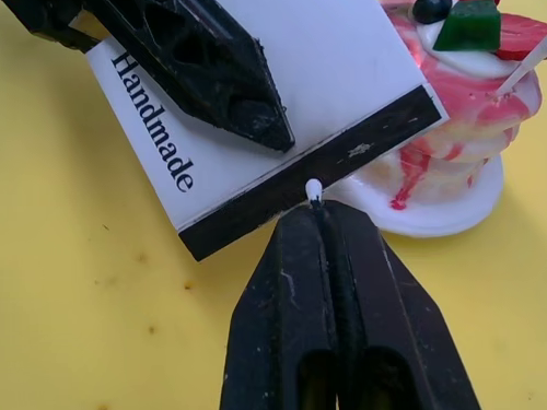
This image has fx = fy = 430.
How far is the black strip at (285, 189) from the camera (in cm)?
12.8
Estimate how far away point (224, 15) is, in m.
0.12
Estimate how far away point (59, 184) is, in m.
0.18
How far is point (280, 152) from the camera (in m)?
0.12
